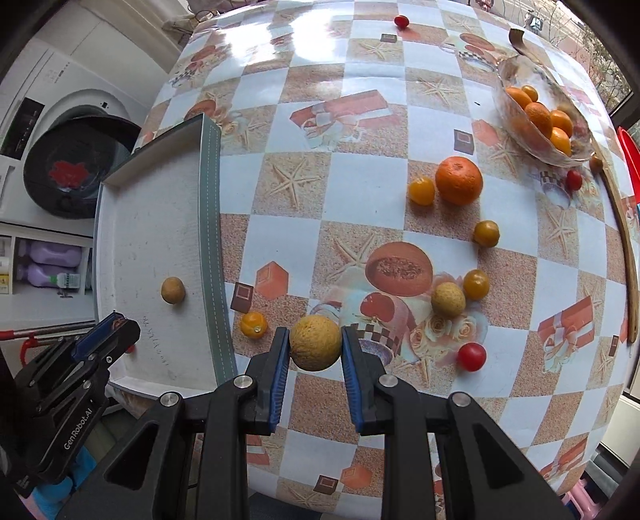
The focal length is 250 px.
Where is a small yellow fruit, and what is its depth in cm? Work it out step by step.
Location: (253, 324)
Edge pixels: (253, 311), (253, 339)
Apparent size = 339 - 311 = 28 px
Physical size ≈ 2.3 cm
Distance = focal length * physical size / apparent size = 250 * 2.3 / 28 = 20.5 cm
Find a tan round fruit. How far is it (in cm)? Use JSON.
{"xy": [315, 343], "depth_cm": 10.3}
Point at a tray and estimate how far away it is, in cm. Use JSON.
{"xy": [140, 239], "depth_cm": 24.5}
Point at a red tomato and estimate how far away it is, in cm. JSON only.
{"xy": [472, 357], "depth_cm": 14.7}
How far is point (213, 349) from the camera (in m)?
0.18
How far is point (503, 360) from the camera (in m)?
0.15
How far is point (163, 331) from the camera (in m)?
0.23
